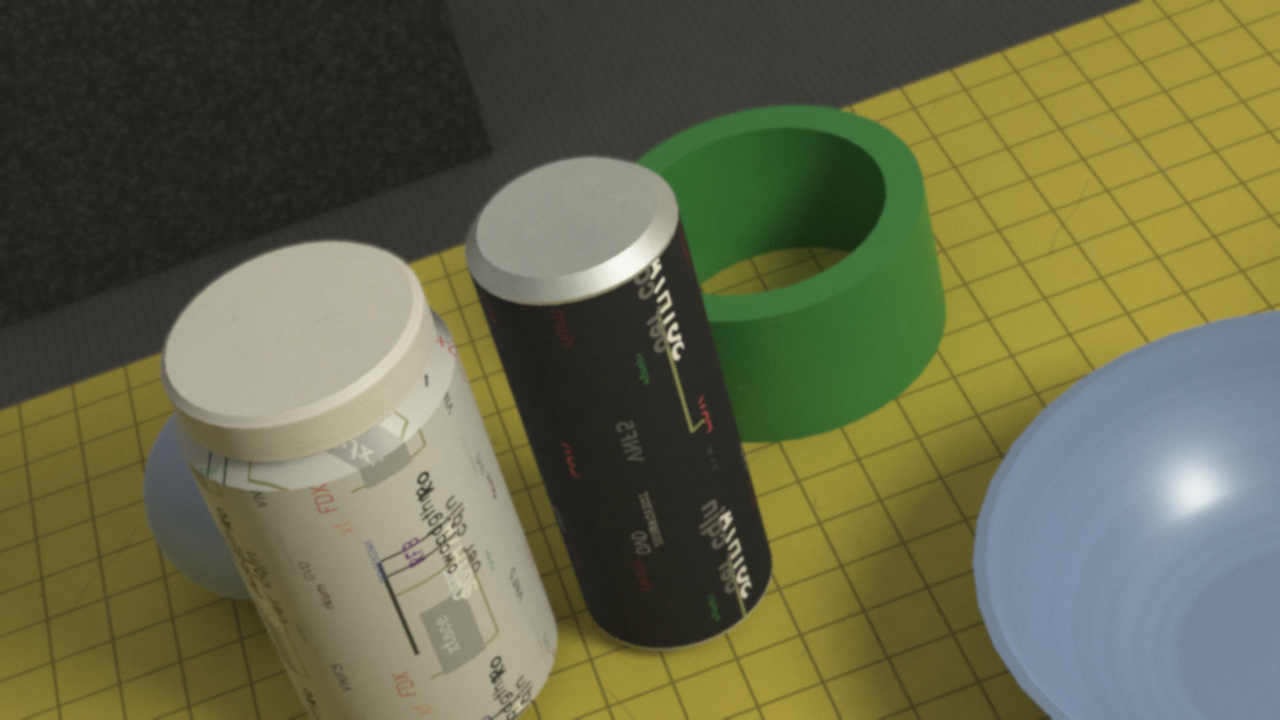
<question>Would you say the spot at pixel <1152, 3> or the spot at pixel <1125, 525> is farther from the camera? Use a full sentence.</question>
<answer>Out of the spot at pixel <1152, 3> and the spot at pixel <1125, 525>, the one further from the camera is the spot at pixel <1152, 3>.</answer>
<question>depth from camera for the spot at pixel <883, 377>
In metres, please. Use a full sentence.</question>
<answer>The spot at pixel <883, 377> appears at a camera distance of 0.708 m.</answer>
<question>Camera-to-jar at <358, 488> range, in metres? Use a full sentence.</question>
<answer>Looking through the camera, the jar at <358, 488> is about 0.580 m away.</answer>
<question>which of the spot at pixel <136, 411> and the spot at pixel <1242, 334> does the camera see from farther away
Use a full sentence.</question>
<answer>From the camera's viewpoint, the farther of the spot at pixel <136, 411> and the spot at pixel <1242, 334> is the spot at pixel <136, 411>.</answer>
<question>What's the camera depth reading for the can at <623, 399>, in metres? Use a full sentence.</question>
<answer>Looking through the camera, the can at <623, 399> is about 0.597 m away.</answer>
